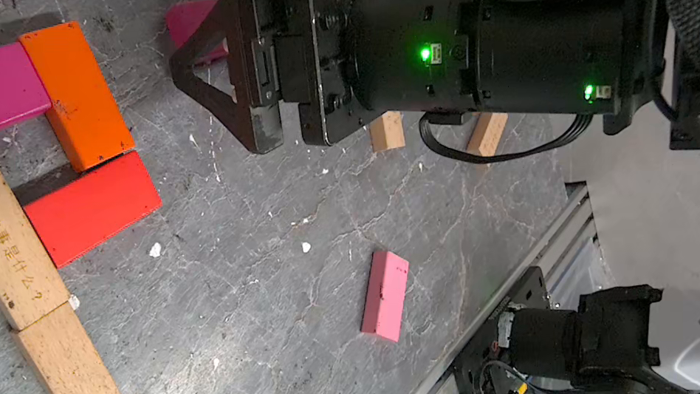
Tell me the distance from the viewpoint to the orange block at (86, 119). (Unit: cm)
about 23.4 cm
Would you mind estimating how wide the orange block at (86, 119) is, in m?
about 0.027 m
